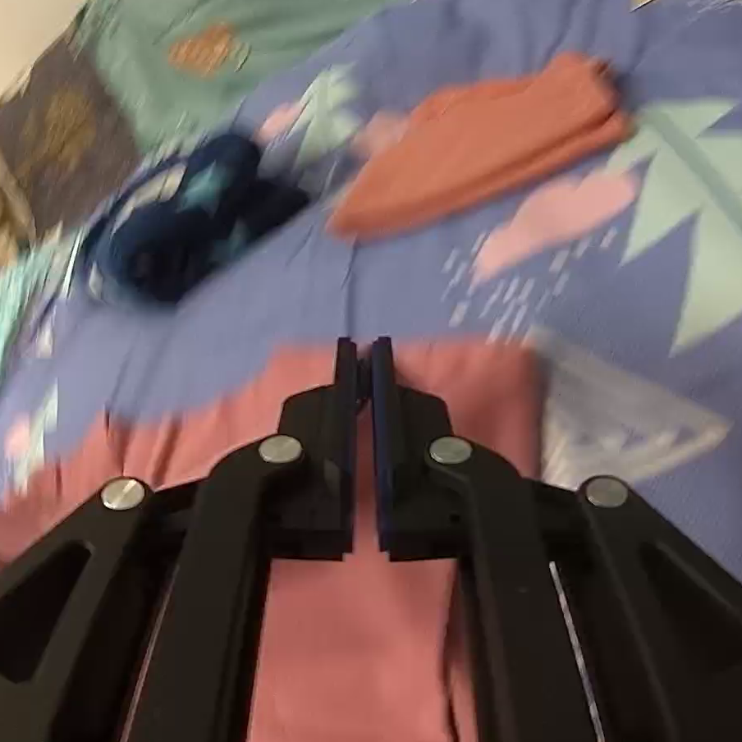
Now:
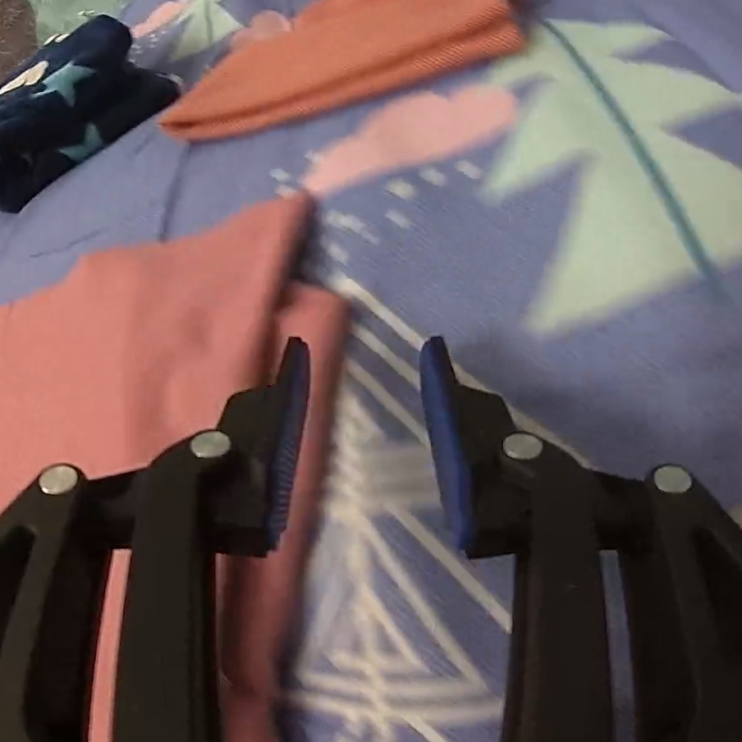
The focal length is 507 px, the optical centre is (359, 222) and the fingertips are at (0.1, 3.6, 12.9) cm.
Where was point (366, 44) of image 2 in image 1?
[501, 143]
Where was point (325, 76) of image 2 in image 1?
[472, 175]
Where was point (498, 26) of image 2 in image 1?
[608, 119]
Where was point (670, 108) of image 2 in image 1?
out of view
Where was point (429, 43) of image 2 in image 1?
[557, 140]
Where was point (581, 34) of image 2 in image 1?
[676, 116]
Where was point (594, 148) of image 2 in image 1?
[699, 208]
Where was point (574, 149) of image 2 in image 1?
[685, 211]
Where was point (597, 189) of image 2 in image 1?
[704, 238]
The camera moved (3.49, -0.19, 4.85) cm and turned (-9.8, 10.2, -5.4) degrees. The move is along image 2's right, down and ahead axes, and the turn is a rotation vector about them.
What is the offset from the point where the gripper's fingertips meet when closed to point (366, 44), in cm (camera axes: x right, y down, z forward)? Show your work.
In image 1: (501, 143)
Lens distortion: too large to triangulate
Depth by eye ≈ 23.7 cm
Right of the camera ≈ 0.3 cm
Down from the camera ≈ -8.7 cm
Offset = (right, down, depth) − fingertips = (0.3, -8.7, 23.7) − (0.1, 3.6, 12.9) = (0.2, -12.3, 10.8) cm
Would the fingertips close on that exact spot? no
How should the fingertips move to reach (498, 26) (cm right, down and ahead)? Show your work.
In image 1: (608, 119)
Lens distortion: too large to triangulate
Depth by eye ≈ 20.2 cm
Right of the camera ≈ 6.0 cm
Down from the camera ≈ -8.5 cm
Offset = (right, down, depth) − fingertips = (6.0, -8.5, 20.2) − (0.1, 3.6, 12.9) = (5.9, -12.1, 7.3) cm
Would the fingertips close on that exact spot? no
